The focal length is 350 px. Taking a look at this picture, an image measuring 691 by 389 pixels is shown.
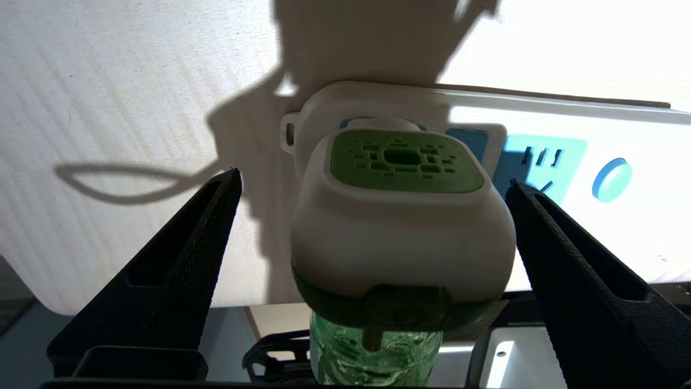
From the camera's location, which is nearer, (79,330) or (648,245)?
(79,330)

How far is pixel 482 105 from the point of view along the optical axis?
0.136 meters

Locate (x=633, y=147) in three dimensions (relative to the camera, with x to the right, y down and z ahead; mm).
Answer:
(117, -23, 141)

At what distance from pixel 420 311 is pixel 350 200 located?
0.087 feet

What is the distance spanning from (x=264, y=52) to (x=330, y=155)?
86 mm

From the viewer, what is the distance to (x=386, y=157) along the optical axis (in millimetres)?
89

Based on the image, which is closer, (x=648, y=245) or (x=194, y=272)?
(x=194, y=272)

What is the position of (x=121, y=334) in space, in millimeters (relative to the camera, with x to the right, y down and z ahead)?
(-44, 26, 68)

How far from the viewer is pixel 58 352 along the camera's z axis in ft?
0.209

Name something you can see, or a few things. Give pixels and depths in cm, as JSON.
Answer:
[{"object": "round blue button", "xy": [612, 180], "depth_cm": 14.8}, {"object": "strip", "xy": [621, 125], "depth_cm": 13.8}]

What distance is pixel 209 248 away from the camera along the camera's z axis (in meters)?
0.102

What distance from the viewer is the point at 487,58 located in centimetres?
14.9

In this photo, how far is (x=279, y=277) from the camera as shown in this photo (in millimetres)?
220

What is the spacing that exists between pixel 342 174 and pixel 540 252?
2.68 inches

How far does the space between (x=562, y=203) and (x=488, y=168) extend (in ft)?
0.136

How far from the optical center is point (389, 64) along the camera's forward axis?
150mm

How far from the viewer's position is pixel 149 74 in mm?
152

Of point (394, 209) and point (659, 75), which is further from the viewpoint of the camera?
point (659, 75)
